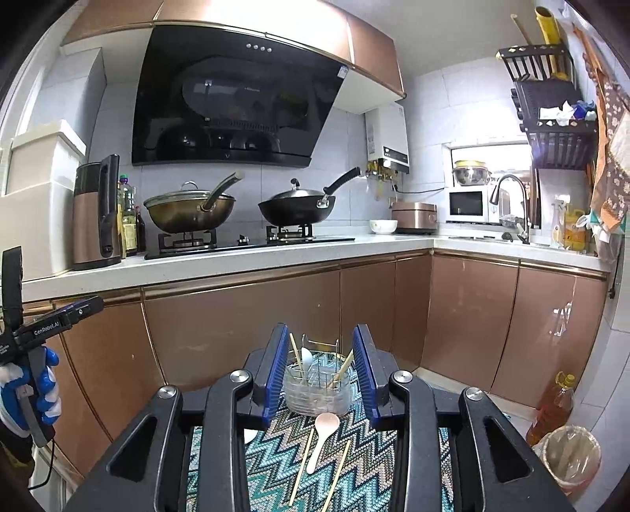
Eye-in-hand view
Q: Check which of the white counter @ (276, 255) and the pale pink spoon @ (325, 433) is farther from the camera.
A: The white counter is deeper.
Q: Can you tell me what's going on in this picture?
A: A fisheye view of a kitchen with brown cabinets shows black gripper arms in front of some spilled spoons and chopsticks, while a gloved hand holds another device at the left.
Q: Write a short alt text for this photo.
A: Gripper jaws with blue pads reach toward a utensil holder lying on a zigzag mat in a kitchen.
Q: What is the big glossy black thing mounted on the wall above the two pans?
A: It is a range hood over the stove.
